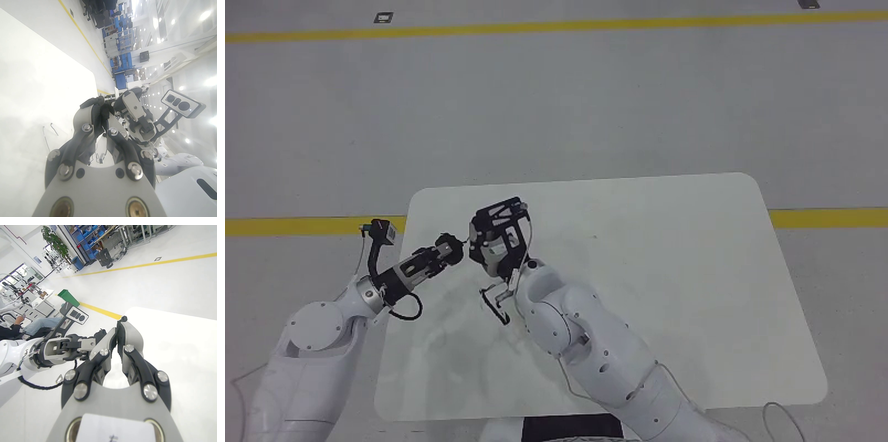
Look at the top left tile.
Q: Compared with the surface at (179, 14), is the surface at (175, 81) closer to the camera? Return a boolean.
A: false
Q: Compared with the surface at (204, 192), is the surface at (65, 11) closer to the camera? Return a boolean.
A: false
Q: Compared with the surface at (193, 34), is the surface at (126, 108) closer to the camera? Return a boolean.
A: true
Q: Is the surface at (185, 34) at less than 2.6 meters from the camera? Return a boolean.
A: false
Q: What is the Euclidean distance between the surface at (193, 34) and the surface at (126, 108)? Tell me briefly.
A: Close to 5.86 meters.
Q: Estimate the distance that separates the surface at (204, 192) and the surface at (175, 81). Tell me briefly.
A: About 6.37 meters.
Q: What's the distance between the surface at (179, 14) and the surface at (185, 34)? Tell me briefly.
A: Just about 0.89 meters.
